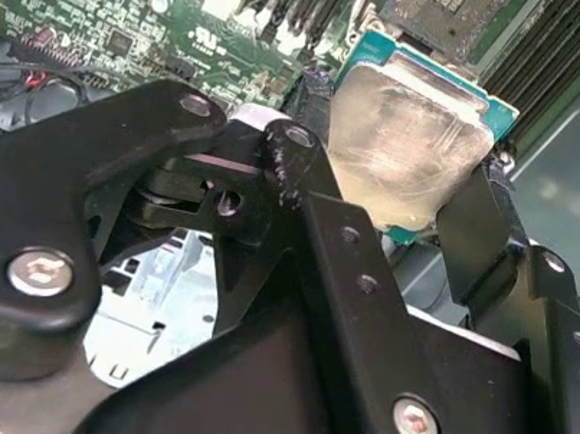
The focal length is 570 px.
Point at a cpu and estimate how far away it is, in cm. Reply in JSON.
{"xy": [403, 140], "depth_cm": 14.4}
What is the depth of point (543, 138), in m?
0.319
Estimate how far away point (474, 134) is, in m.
0.143
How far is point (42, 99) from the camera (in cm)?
31.7
